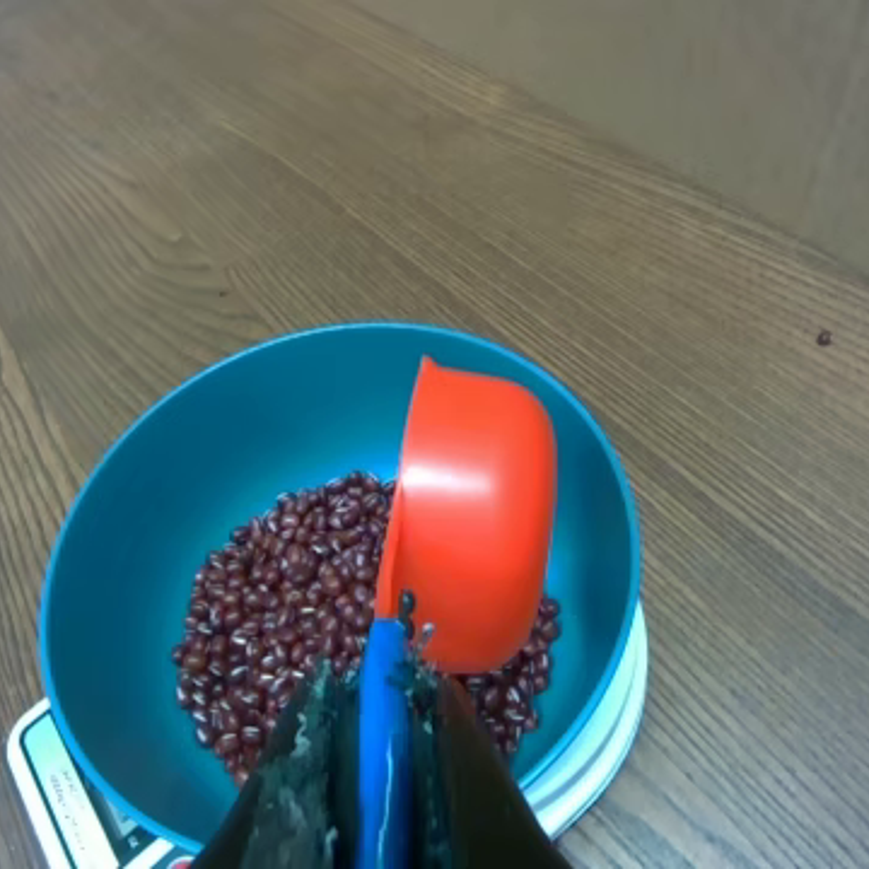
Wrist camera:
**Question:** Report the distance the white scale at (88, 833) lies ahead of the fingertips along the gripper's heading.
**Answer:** That'd be 4.3 in.

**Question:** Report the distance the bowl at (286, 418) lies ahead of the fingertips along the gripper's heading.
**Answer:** That'd be 7.6 in.

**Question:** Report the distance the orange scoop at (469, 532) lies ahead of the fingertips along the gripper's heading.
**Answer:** That'd be 1.8 in.

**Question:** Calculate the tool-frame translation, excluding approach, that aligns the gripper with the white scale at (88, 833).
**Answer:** It's 4.2 in to the left and 6.3 in down.

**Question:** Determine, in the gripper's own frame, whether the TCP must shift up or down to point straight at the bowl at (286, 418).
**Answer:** For pointing at the bowl at (286, 418), the required vertical shift in the end effector's frame is down.

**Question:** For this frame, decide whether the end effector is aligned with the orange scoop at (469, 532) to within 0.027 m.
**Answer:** Yes.

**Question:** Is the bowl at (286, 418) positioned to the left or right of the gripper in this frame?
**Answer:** From what I can see, left.

